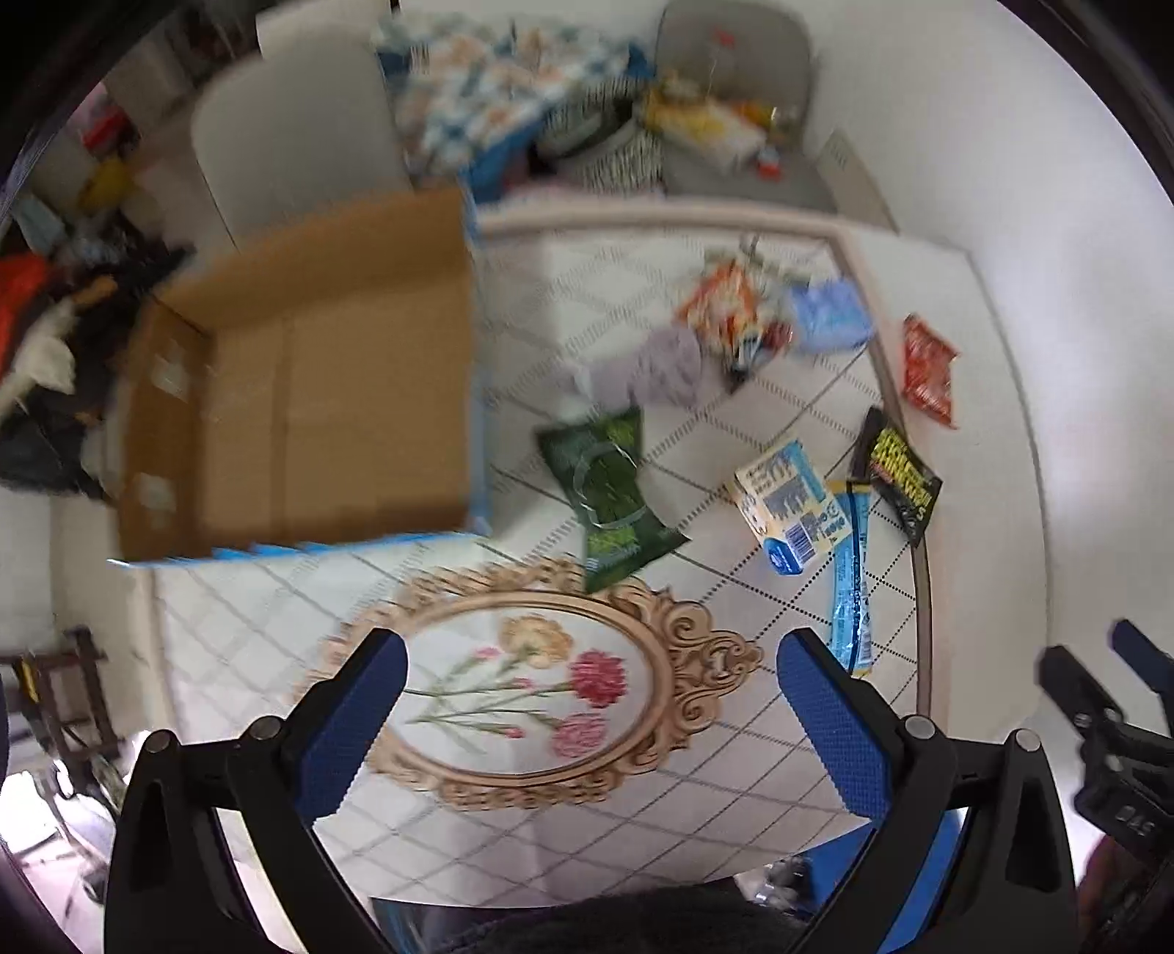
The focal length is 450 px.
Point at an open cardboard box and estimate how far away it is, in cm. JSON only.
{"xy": [308, 410], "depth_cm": 32.1}
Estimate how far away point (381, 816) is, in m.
0.28
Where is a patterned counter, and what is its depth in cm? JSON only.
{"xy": [557, 807], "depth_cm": 29.7}
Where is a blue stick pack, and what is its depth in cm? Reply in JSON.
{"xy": [851, 579], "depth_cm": 31.4}
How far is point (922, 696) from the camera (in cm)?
32.6
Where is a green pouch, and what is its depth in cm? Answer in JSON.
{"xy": [608, 492], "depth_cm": 29.4}
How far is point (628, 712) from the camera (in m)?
0.31
